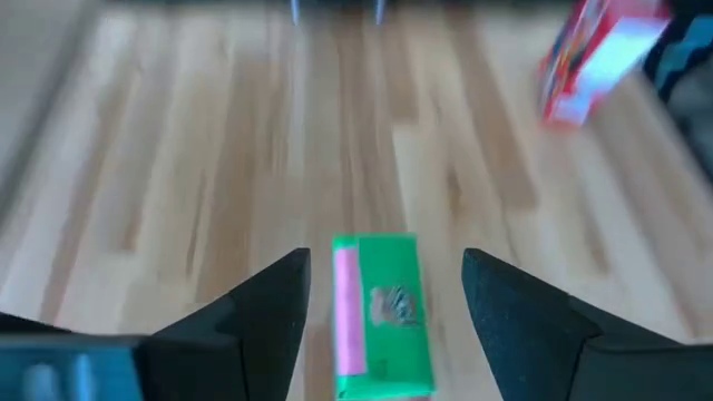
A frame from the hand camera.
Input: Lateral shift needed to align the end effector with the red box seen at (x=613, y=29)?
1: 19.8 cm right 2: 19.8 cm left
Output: 1
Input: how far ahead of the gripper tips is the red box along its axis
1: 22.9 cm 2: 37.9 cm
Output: 1
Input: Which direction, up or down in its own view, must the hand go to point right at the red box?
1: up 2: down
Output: 1
